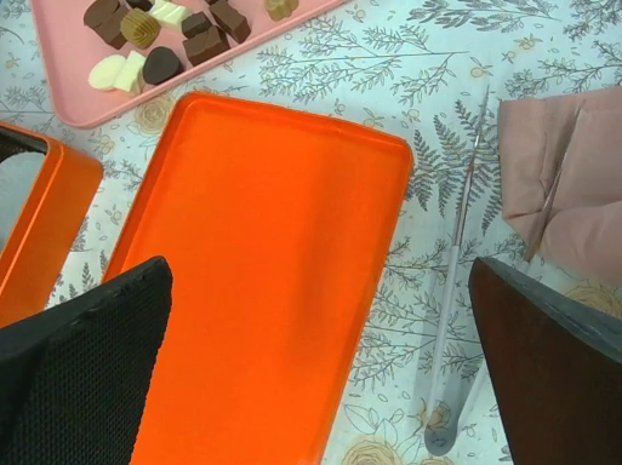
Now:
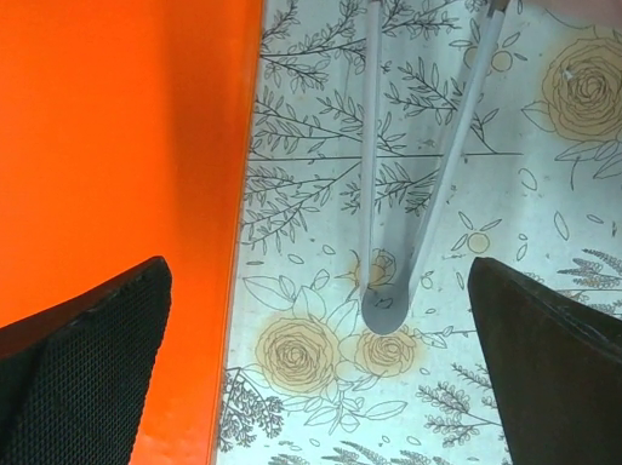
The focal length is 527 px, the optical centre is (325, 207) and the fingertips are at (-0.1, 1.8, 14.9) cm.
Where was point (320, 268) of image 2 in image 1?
[398, 407]
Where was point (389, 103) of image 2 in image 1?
[458, 306]
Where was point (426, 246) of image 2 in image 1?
[470, 401]
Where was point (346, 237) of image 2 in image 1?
[419, 389]
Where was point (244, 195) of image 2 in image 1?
[356, 347]
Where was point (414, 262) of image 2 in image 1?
[463, 411]
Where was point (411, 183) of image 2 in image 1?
[466, 359]
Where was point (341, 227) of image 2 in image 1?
[416, 380]
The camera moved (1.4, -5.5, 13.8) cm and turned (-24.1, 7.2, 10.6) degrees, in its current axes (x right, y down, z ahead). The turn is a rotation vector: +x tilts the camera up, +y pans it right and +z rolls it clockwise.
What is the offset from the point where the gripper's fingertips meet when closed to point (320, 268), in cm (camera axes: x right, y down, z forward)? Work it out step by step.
Same point in image 1: (398, 407)
Lens distortion: small
Without the rotation = (398, 407) rotated by (24.1, -7.2, -10.6) degrees = (342, 167)
Disparity in y = 167 − 268 = -101 px
Pixels from centre = 167 − 207 = -40 px
Depth = (focal length × move down − pixels from centre × move ahead) / disparity = (527 × (-5.5) − (-40) × 13.8) / (-101) = (-2898.5 − (-552)) / (-101) = -2346.5 / (-101) = 23.2 cm
Right of the camera = (x − centre x) × depth / focal length = (320 − 325) × 23.2 / 527 = -0.2 cm
Down from the camera = (y − centre y) × depth / focal length = (268 − 207) × 23.2 / 527 = 2.7 cm
From the fingertips = (right, down, depth) − fingertips = (-0.2, 2.7, 23.2) − (-0.1, 1.8, 14.9) = (-0.1, 0.9, 8.3) cm
Between the fingers? no
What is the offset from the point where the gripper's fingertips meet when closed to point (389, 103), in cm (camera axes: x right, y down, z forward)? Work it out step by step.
Same point in image 1: (458, 306)
Lens distortion: small
Without the rotation = (458, 306) rotated by (24.1, -7.2, -10.6) degrees = (386, 62)
Disparity in y = 62 − 103 = -41 px
Pixels from centre = 62 − 207 = -145 px
Depth = (focal length × move down − pixels from centre × move ahead) / disparity = (527 × (-5.5) − (-145) × 13.8) / (-41) = (-2898.5 − (-2001)) / (-41) = -897.5 / (-41) = 21.9 cm
Right of the camera = (x − centre x) × depth / focal length = (389 − 325) × 21.9 / 527 = 2.7 cm
Down from the camera = (y − centre y) × depth / focal length = (103 − 207) × 21.9 / 527 = -4.3 cm
From the fingertips = (right, down, depth) − fingertips = (2.7, -4.3, 21.9) − (-0.1, 1.8, 14.9) = (2.8, -6.1, 7.0) cm
Between the fingers? no
